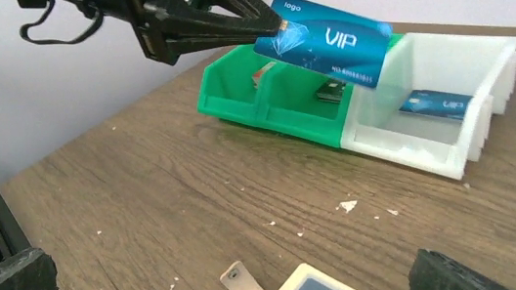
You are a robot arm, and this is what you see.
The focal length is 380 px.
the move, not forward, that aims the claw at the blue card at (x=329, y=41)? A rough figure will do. Just 6 cm right and 2 cm up.
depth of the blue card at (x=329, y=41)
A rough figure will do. 25 cm, roughly.
